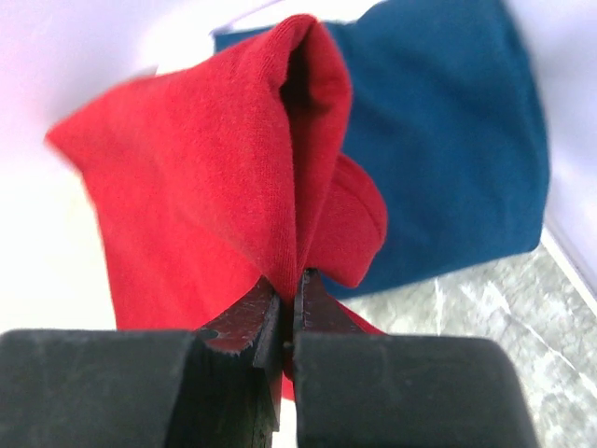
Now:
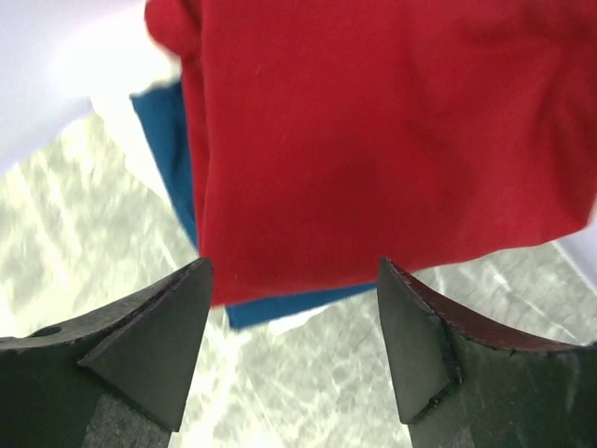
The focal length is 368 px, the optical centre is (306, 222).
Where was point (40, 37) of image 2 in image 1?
[103, 71]
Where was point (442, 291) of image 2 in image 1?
[439, 305]
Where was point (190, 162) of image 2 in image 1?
hidden
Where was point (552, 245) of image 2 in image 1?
[564, 273]
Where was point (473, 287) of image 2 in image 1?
[471, 305]
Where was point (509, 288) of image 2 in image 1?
[509, 311]
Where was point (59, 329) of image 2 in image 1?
on the gripper
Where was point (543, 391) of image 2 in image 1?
on the gripper
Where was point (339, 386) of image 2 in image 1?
hidden
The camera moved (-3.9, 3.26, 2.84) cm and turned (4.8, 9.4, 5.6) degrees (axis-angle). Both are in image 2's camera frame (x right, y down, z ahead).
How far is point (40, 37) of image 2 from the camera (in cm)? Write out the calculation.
In image 1: (103, 71)
Lens distortion: small
Corrected for the turn = (103, 71) rotated by (-4.8, -9.4, -5.6) degrees = (9, 116)
Disparity in y = 116 - 37 = 79 px
Pixels from centre = 116 - 222 = -106 px
Depth = (focal length × move down - pixels from centre × move ahead) / disparity = (368 × 3.26 - (-106) × 2.84) / 79 = (1199.68 - (-301.04)) / 79 = 1500.72 / 79 = 19.0 cm
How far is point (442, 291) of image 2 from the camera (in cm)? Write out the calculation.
In image 1: (439, 305)
Lens distortion: small
Corrected for the turn = (439, 305) rotated by (-4.8, -9.4, -5.6) degrees = (385, 323)
Disparity in x = 385 - 442 = -57 px
Pixels from centre = 385 - 306 = 79 px
Depth = (focal length × move right - pixels from centre × move ahead) / disparity = (368 × (-3.9) - 79 × 2.84) / (-57) = (-1435.2 - 224.36) / (-57) = -1659.56 / (-57) = 29.1 cm
